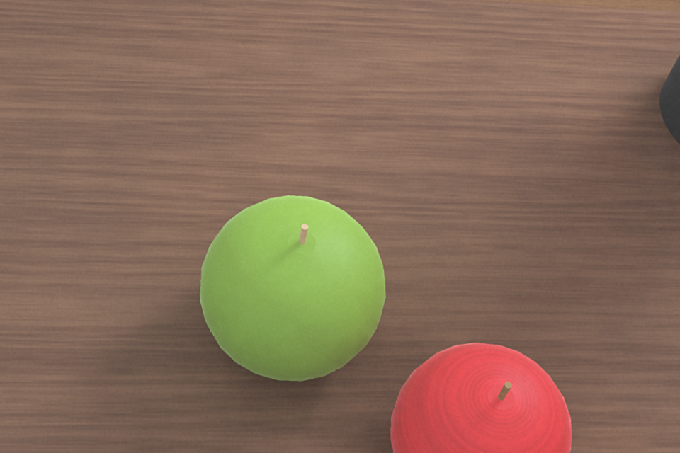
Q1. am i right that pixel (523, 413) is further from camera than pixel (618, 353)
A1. no

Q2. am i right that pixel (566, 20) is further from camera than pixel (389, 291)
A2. yes

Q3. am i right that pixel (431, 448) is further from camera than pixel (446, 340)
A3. no

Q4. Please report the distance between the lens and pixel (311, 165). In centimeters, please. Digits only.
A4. 52.6

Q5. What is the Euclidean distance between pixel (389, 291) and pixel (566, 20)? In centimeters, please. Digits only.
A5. 20.2

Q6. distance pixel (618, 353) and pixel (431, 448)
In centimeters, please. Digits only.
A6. 12.9

